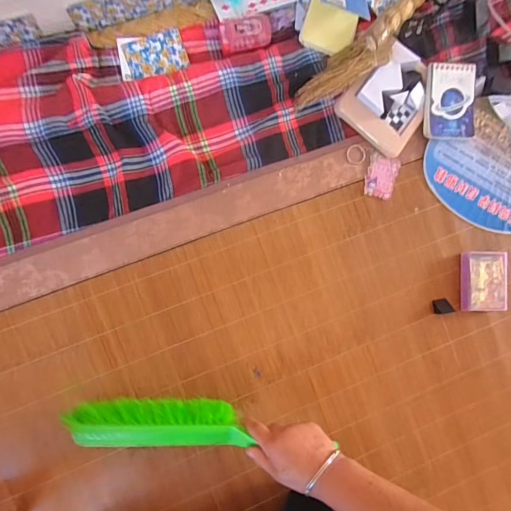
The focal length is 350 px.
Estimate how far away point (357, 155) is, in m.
0.542
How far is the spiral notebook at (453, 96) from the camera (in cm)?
54.7
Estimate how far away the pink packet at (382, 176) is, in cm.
55.5
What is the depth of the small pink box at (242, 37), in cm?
51.8
